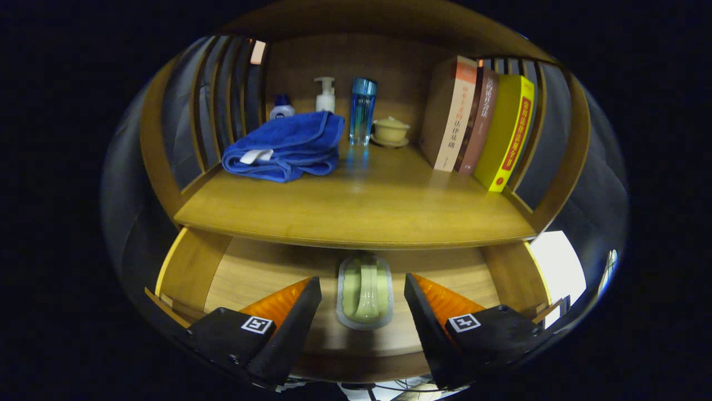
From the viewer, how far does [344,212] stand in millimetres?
196

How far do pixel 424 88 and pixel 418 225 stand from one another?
400 millimetres

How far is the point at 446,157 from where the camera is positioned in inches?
11.83

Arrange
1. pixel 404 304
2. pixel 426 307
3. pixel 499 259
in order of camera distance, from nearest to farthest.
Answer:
pixel 426 307 → pixel 404 304 → pixel 499 259

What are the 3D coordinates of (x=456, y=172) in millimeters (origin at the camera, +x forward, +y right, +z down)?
(324, 189, -82)

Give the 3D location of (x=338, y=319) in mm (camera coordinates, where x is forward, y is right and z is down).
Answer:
(200, -32, 172)

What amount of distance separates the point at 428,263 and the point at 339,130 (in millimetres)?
296

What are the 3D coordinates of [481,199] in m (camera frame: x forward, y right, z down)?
(0.250, 0.194, -0.017)

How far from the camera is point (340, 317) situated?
7.74 inches

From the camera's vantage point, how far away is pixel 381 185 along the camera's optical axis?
0.250 metres

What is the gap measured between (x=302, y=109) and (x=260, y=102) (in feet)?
0.385

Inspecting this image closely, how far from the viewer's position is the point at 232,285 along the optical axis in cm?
20.7

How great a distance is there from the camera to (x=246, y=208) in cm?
18.6

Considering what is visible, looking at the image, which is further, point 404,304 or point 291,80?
point 291,80

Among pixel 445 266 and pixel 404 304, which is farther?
pixel 445 266

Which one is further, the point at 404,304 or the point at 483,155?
the point at 483,155

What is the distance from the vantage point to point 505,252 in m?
0.234

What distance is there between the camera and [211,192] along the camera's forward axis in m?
0.202

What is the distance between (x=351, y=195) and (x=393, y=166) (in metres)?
0.128

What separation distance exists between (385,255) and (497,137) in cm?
32.1

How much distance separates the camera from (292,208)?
193 mm

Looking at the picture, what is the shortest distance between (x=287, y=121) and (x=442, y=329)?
0.342 meters

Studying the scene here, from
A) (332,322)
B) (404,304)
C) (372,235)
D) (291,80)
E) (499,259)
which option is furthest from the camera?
(291,80)
